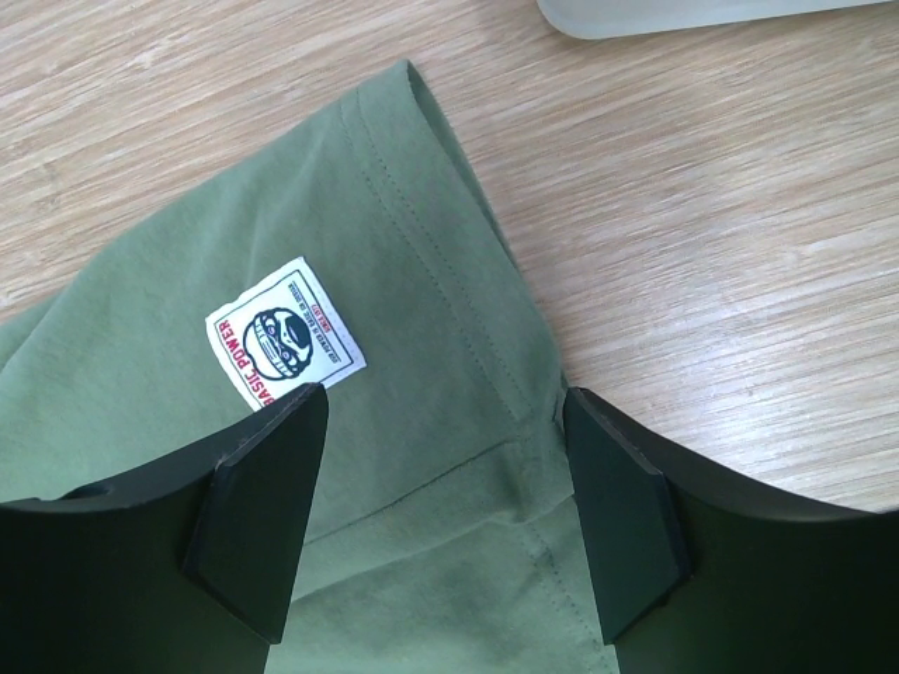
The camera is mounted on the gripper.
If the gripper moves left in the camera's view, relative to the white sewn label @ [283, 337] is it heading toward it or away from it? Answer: toward it
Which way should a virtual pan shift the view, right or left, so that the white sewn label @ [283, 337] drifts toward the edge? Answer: right
